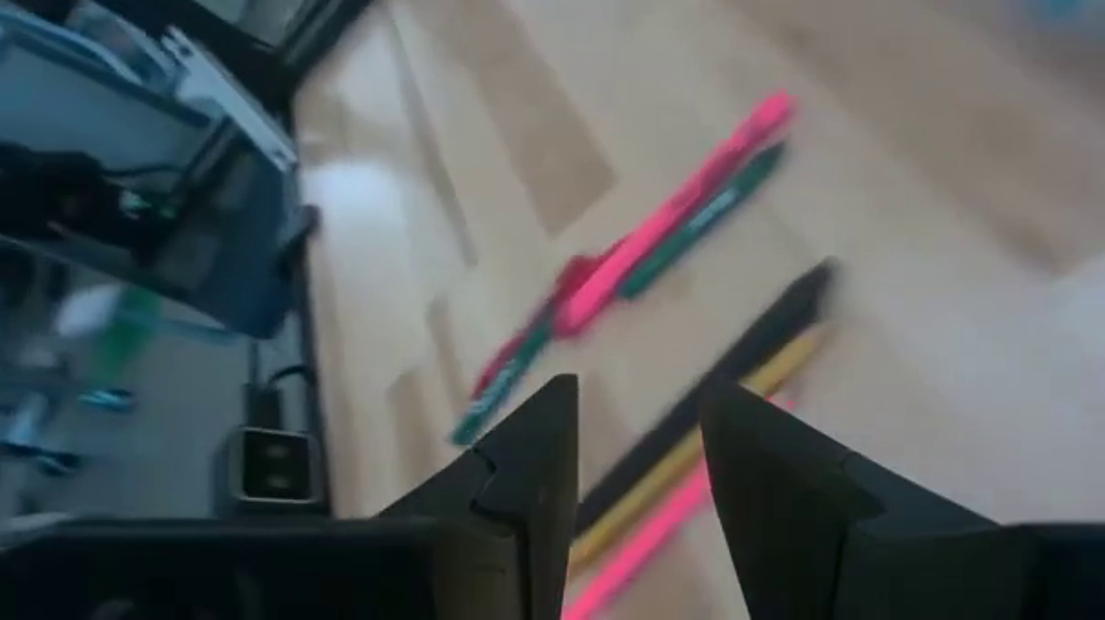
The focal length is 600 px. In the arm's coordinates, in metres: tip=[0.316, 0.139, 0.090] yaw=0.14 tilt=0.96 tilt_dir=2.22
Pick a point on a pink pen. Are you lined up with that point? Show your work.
Pink pen: pixel (763, 126)
Spot straight below the gripper: (814, 473)
Error right in the picture ≈ 0.002 m
Error up in the picture ≈ 0.137 m
Picture right, in the arm's axes = (cos(yaw), sin(yaw)) = (cos(0.14), sin(0.14)) = (0.990, 0.140)
Picture up, in the arm's axes = (-sin(yaw), cos(yaw)) = (-0.140, 0.990)
Move = error right × picture right + error up × picture up = 0.002 × (0.990, 0.140) + 0.137 × (-0.140, 0.990) = (-0.017, 0.136) m
Goal = tip + move = (0.316, 0.139) + (-0.017, 0.136) = (0.299, 0.275) m
Distance to move = √((-0.017)² + 0.136²) = 0.137 m
Lined up (within 0.02 m)? 0.137 ≥ 0.02, so no
